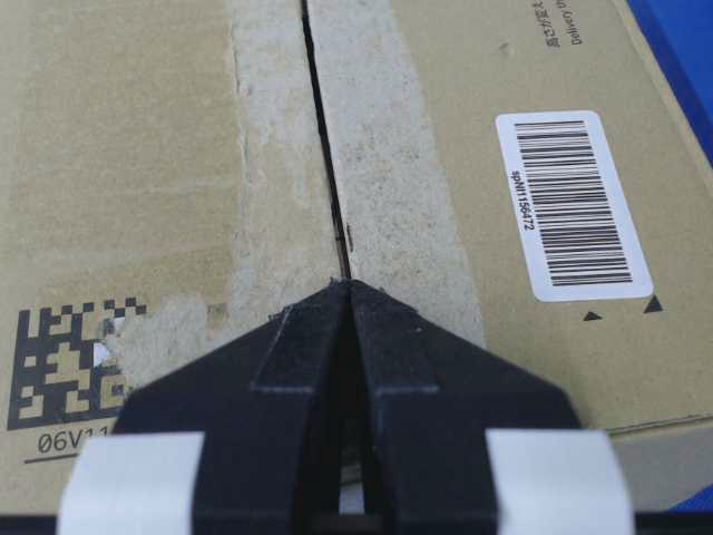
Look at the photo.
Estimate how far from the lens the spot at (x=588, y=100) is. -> About 18.4 cm
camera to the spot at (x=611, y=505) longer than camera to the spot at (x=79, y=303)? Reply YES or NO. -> NO
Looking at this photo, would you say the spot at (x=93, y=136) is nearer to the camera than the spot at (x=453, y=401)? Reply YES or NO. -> NO
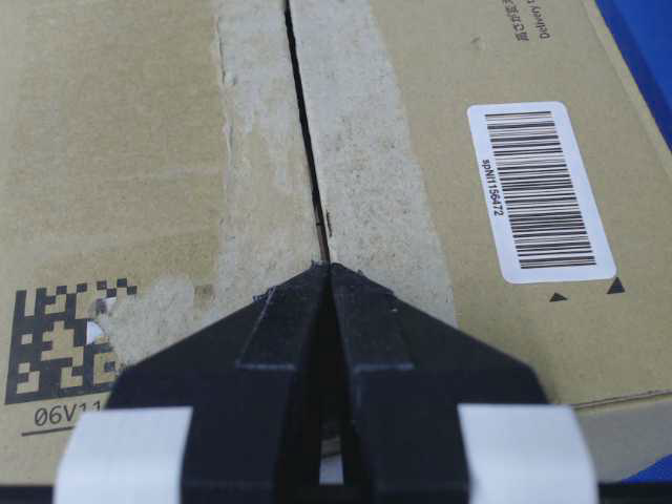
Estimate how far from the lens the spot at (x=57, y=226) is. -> About 16.5 cm
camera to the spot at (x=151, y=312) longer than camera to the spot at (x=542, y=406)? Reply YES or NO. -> YES
